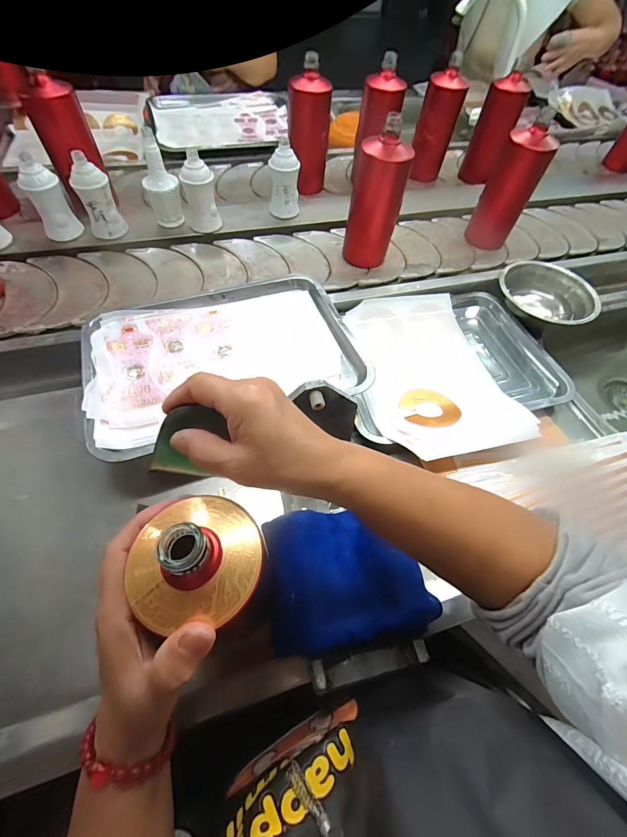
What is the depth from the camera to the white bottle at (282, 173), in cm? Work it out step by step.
Edges: (283, 136), (283, 220)
True size parallel to the image plane ≈ 15.9 cm
Size in pixels = 220 - 136 = 84 px
Focal length ≈ 350 px
Distance = focal length * true size / size in pixels = 350 * 15.9 / 84 = 66.2 cm
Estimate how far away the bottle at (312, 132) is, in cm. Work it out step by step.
Edges: (310, 50), (309, 196)
True size parallel to the image plane ≈ 30.1 cm
Size in pixels = sqrt((310 - 309)^2 + (196 - 50)^2) = 146 px
Distance = focal length * true size / size in pixels = 350 * 30.1 / 146 = 72.2 cm
